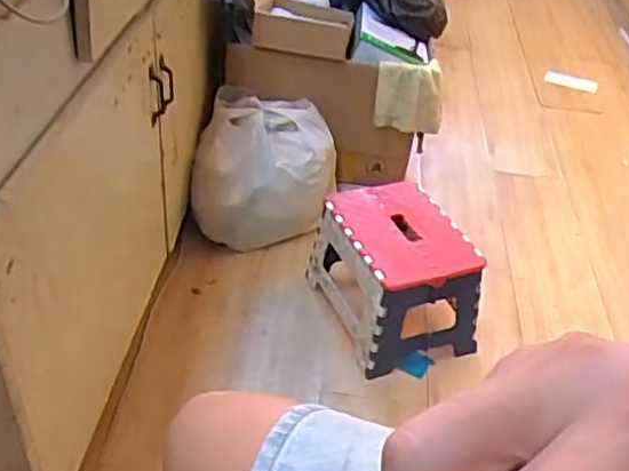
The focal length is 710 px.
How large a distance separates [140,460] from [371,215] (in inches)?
22.79

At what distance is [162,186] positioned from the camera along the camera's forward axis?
1.33m

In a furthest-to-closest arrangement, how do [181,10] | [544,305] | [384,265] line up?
1. [544,305]
2. [181,10]
3. [384,265]

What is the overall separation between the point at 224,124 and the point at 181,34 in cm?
22.8

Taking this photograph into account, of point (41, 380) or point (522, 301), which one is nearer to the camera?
point (41, 380)

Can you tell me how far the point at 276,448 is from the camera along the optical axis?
1.559ft

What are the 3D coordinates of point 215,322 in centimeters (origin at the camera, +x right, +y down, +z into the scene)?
(-19.3, 17.0, 138.1)

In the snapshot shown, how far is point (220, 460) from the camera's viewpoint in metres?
0.50

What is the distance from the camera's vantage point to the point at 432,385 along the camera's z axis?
4.204 ft

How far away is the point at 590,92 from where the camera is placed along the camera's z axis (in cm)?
230.2

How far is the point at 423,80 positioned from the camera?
1567 millimetres

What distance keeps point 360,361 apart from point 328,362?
0.211 feet

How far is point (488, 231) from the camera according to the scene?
1608mm

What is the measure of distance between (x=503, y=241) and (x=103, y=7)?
1.02m

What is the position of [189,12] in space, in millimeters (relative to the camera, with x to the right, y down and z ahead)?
(-243, -434, 1390)

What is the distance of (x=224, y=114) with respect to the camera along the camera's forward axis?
1.52 m

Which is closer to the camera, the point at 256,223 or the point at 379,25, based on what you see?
the point at 256,223

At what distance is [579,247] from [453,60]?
1.01m

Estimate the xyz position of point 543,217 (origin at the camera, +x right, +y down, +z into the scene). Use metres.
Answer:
(0.572, -0.044, 1.764)

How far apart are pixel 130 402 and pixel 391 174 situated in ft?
2.99

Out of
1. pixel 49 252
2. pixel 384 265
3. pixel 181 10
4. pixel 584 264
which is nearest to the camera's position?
pixel 49 252

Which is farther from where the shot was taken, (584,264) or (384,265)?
(584,264)

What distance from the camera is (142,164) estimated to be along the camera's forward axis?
1.22 metres
